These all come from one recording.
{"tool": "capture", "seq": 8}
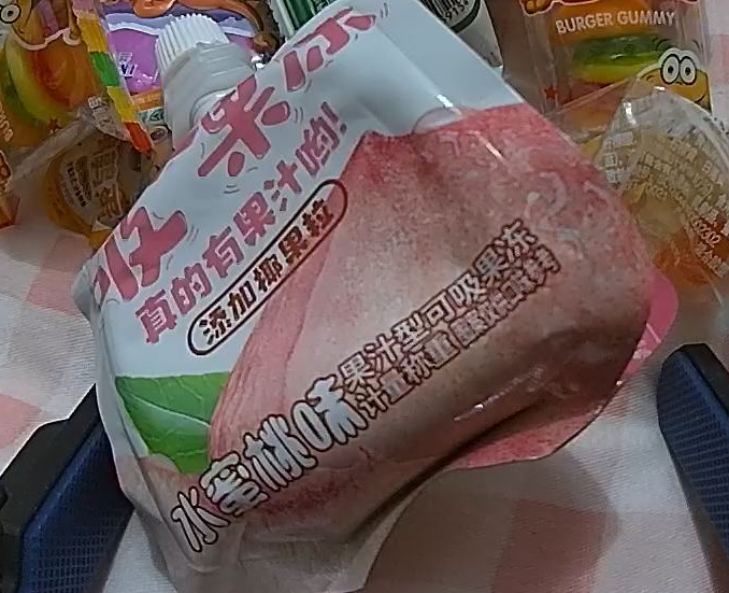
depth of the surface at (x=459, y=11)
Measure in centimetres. 11.4 cm
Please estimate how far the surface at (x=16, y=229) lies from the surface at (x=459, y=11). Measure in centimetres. 10.2 cm
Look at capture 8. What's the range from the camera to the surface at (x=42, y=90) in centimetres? 10.9 cm
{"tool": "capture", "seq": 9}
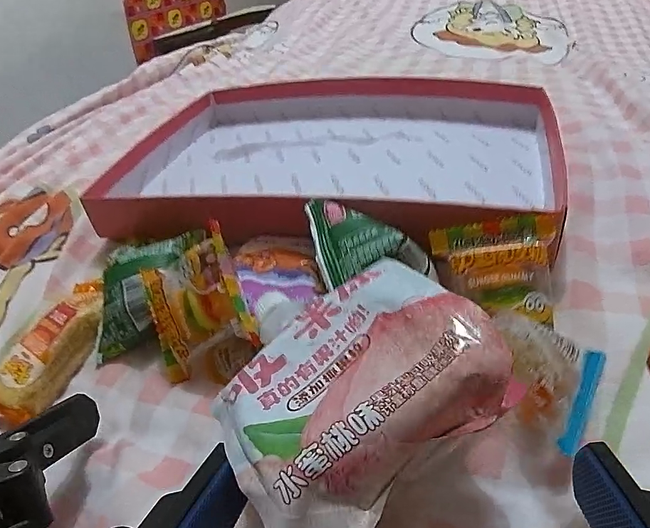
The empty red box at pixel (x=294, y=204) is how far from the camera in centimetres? 20.0 cm
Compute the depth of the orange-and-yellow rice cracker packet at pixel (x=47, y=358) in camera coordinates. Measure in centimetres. 18.1 cm
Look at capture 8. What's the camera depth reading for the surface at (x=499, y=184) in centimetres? 6.4 cm
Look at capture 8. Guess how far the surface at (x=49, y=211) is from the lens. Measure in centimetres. 12.6 cm
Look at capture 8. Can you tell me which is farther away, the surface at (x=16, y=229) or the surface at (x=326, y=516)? The surface at (x=16, y=229)
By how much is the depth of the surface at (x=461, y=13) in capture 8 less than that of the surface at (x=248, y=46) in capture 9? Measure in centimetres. 61.8 cm
